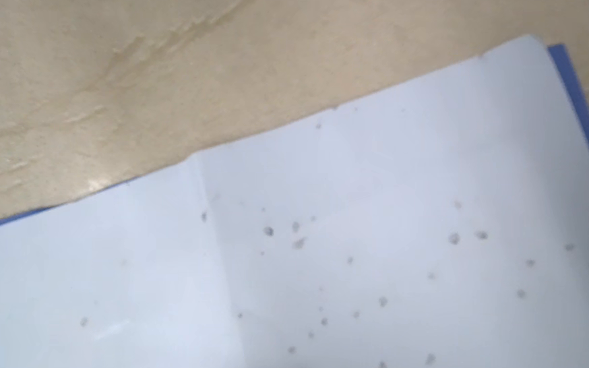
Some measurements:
pixel (147, 232) observed depth ... 0.110 m
pixel (319, 86) depth (from camera) ... 0.109 m
pixel (135, 219) depth (from camera) ... 0.111 m
viewer distance to pixel (173, 67) ... 0.115 m
pixel (88, 141) z distance from camera ... 0.116 m
